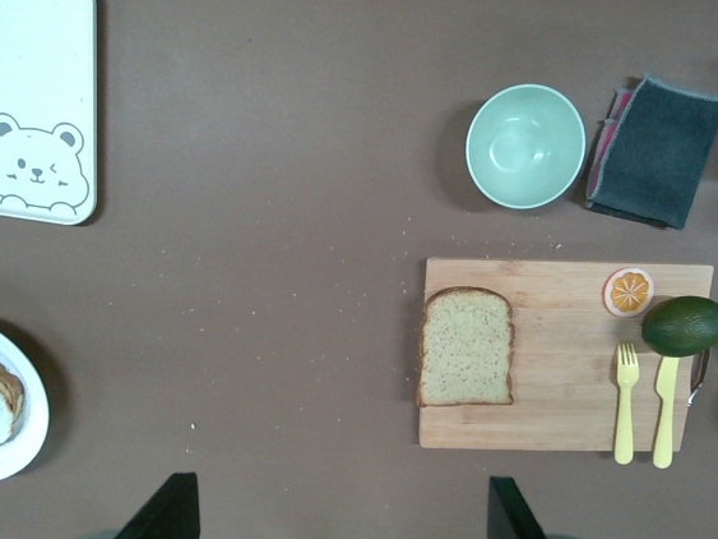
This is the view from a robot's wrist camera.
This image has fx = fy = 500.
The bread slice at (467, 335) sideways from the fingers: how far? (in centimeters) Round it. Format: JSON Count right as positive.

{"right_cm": 12}

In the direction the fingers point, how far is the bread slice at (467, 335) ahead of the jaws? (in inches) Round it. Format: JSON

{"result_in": 16}

